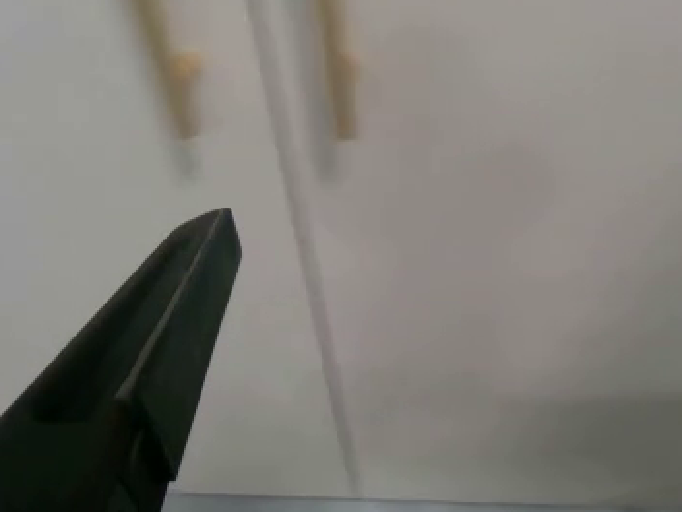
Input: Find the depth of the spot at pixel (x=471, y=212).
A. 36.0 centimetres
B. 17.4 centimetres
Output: A. 36.0 centimetres
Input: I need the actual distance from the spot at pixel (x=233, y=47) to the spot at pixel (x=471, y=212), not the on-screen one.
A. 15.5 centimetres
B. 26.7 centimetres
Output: A. 15.5 centimetres
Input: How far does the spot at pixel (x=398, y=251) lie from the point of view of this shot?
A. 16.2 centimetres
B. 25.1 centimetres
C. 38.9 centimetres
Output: C. 38.9 centimetres
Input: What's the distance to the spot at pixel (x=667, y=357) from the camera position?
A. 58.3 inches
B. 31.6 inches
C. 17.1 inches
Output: C. 17.1 inches
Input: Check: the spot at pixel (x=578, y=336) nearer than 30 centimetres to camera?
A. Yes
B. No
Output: B. No
